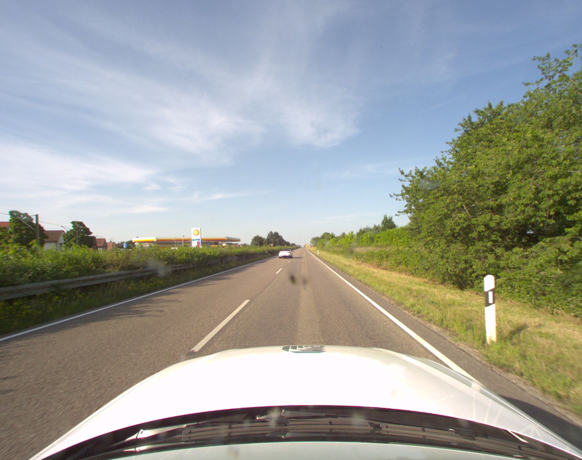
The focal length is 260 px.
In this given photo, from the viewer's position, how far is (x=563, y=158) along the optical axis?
23.8 feet

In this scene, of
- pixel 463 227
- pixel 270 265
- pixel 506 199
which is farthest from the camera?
pixel 270 265

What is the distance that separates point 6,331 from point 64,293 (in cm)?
192

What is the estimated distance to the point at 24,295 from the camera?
6054mm

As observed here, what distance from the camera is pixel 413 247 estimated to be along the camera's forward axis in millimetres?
12500

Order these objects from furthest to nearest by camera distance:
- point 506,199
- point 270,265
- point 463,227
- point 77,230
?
point 77,230
point 270,265
point 463,227
point 506,199

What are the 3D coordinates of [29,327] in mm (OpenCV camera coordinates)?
(-5391, 2000, 5454)

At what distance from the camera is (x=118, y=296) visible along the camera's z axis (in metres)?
8.25

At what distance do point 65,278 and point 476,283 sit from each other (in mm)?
13421

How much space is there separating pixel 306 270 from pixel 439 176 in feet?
31.8

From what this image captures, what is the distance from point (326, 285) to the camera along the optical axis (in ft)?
34.3

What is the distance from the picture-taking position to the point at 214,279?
43.9ft

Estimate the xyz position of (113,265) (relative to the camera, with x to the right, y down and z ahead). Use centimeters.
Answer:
(-636, 129, 955)

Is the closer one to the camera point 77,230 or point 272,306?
point 272,306

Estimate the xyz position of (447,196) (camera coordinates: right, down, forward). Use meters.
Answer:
(6.70, -1.40, 11.01)

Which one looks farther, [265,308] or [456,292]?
[456,292]

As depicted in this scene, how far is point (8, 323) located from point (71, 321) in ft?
3.16

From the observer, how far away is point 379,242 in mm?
57551

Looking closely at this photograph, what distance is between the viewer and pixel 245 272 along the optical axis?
16918 mm

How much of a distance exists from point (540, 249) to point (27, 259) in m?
14.8

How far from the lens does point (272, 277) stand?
1384cm

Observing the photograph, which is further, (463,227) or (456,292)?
(463,227)

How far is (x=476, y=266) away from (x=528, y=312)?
8.61 ft
